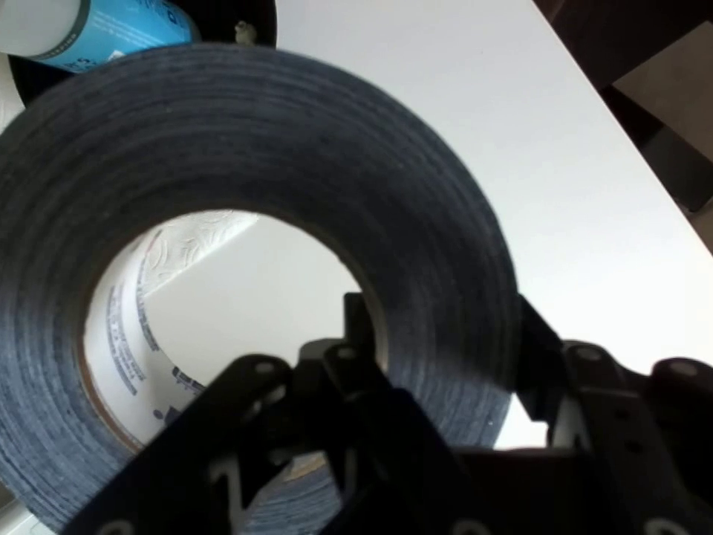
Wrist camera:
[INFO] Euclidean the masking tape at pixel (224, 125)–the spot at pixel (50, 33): 19 cm.
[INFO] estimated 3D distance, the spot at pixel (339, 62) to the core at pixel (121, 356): 27 cm.
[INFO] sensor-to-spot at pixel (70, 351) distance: 14 cm.
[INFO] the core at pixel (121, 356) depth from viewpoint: 16 cm.
